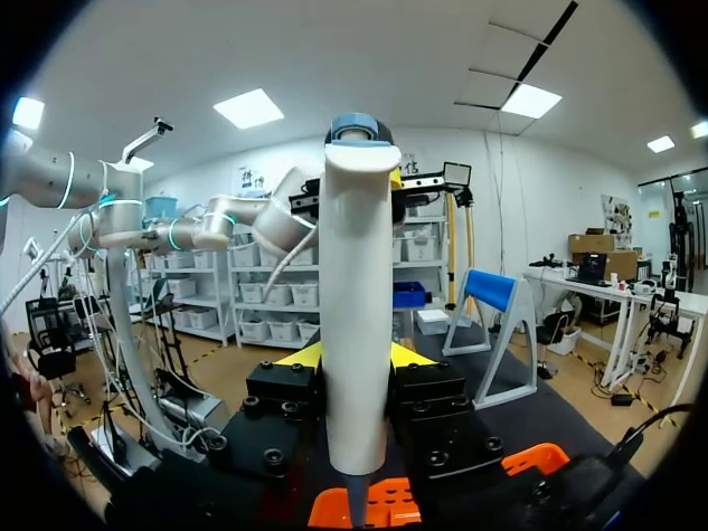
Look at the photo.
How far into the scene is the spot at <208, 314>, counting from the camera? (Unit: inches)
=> Measured from the camera, the spot at <208, 314> is 108 inches away.
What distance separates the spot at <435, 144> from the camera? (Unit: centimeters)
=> The spot at <435, 144> is at a depth of 254 centimeters.
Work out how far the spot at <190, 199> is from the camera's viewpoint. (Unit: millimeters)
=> From where the picture was taken, the spot at <190, 199> is about 3028 millimeters away.
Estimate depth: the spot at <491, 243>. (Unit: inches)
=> The distance between the lens and the spot at <491, 243> is 99 inches.
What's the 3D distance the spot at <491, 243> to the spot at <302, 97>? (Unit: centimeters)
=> The Euclidean distance from the spot at <491, 243> to the spot at <302, 97> measures 268 centimeters.
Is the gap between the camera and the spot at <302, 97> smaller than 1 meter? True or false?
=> False.
